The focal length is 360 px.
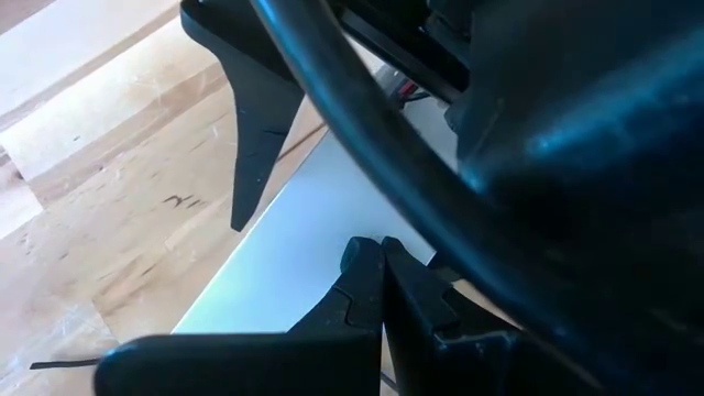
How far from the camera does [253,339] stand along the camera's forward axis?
36 millimetres

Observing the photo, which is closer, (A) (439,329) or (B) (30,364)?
(A) (439,329)

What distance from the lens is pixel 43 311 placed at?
151mm

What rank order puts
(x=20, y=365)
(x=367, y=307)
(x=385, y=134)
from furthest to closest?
(x=20, y=365) → (x=367, y=307) → (x=385, y=134)

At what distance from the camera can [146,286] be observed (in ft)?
0.502

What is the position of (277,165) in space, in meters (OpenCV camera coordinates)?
(-0.032, -0.015, 0.161)

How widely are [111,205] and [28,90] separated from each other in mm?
69

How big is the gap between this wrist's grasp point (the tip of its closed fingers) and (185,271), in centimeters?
9.4

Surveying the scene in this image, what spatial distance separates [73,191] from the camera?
159 millimetres

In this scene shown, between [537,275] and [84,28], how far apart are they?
216mm

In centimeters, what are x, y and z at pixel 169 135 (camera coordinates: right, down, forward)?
(-8.2, -2.9, 16.2)

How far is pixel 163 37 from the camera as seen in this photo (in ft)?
0.555

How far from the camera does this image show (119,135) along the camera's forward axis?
16.2 centimetres

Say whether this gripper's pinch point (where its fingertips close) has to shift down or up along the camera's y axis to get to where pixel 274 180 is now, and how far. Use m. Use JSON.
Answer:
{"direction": "up", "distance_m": 0.026}

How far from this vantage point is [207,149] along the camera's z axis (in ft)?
0.530

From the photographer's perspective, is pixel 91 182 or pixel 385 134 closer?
pixel 385 134

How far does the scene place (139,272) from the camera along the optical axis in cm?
15.4

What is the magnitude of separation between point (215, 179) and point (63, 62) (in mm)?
93

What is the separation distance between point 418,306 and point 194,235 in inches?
4.71

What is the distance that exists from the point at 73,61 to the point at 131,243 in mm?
92

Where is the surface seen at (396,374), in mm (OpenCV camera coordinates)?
(11, 42, 86)

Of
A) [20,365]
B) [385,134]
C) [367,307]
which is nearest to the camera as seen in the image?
[385,134]

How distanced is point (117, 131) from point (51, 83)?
40mm

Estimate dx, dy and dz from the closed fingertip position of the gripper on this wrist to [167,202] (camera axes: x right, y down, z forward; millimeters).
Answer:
(-91, -17, 49)

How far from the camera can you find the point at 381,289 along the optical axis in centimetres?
7.5

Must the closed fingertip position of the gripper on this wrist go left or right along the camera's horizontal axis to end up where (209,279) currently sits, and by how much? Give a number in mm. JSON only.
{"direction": "left", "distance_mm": 71}

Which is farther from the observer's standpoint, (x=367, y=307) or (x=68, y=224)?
(x=68, y=224)
